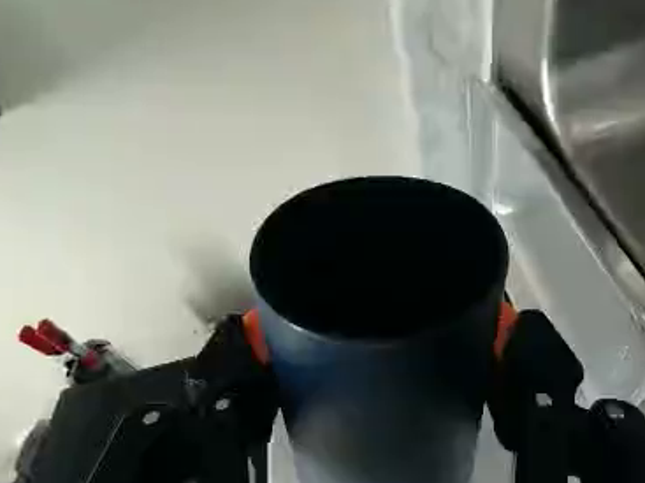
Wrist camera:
### At what distance from the camera does the point at (519, 446) appear? Measure in centimetres.
approx. 10.8 cm

### At what distance from the camera does the point at (90, 115) appear? Measure in centimetres.
approx. 49.6 cm

### At what distance from the camera does the point at (166, 392) appear? Measure in centimetres.
approx. 57.2 cm

### At what distance from the camera does the point at (631, 222) appear? Measure in centimetres.
approx. 25.8 cm

### At what distance from the camera does the point at (30, 36) appear? Measure in centimetres.
approx. 43.3 cm

